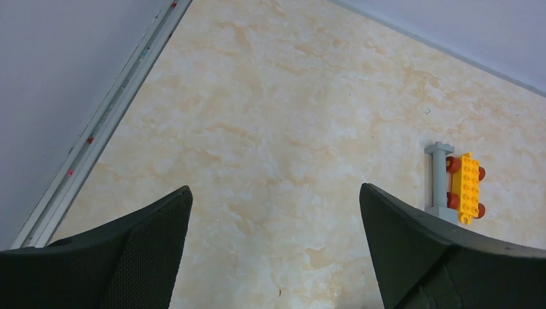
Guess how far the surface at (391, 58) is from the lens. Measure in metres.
~0.528 m.
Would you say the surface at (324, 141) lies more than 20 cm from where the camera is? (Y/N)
Y.
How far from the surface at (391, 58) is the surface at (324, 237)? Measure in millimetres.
~362 mm.
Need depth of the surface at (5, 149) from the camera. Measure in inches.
~11.5 in.
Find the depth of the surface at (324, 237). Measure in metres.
~0.396 m.
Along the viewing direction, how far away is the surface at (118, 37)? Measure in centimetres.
~40.0 cm.
